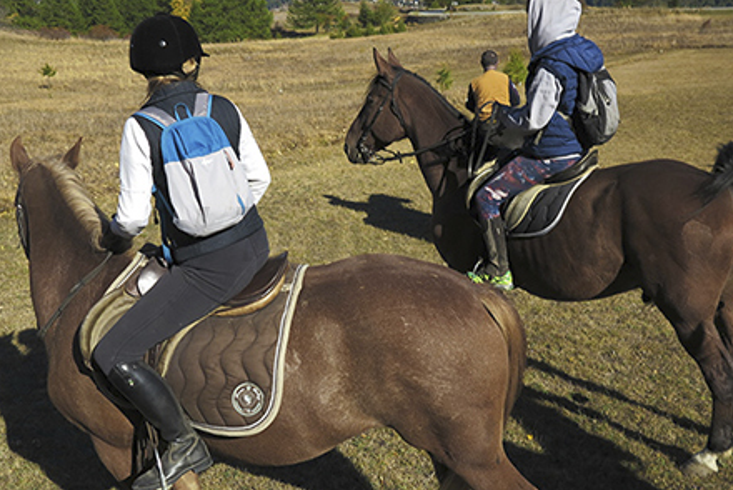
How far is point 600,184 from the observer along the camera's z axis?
5.02m

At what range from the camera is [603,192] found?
195 inches

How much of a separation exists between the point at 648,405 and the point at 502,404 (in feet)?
10.9

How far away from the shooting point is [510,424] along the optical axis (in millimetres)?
5672

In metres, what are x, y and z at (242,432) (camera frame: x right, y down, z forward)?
(-0.65, 0.99, 3.20)

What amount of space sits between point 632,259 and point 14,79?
40.9m

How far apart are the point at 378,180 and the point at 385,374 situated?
11.3 m

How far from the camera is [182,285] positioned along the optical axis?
3.15 meters

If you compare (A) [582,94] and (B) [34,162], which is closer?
(B) [34,162]

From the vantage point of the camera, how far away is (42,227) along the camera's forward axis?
12.8ft

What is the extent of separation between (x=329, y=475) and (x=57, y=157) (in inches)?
130

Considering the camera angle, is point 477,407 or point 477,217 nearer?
point 477,407

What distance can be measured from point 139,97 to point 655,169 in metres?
31.0

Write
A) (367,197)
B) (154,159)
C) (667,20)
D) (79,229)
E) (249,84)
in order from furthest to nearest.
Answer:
(667,20), (249,84), (367,197), (79,229), (154,159)

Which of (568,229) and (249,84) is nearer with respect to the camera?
(568,229)

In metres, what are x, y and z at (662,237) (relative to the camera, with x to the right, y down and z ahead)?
(2.32, -0.06, 4.59)

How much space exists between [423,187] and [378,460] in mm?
9187

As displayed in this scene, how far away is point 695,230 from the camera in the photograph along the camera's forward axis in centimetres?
451

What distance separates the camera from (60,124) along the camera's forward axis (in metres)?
22.4

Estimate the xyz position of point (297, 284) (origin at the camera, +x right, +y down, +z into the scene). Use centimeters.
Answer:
(-39, 22, 337)

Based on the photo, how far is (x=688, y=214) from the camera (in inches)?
178

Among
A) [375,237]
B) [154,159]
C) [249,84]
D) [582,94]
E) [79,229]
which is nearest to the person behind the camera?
[154,159]

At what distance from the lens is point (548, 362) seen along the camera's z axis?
6.72 meters
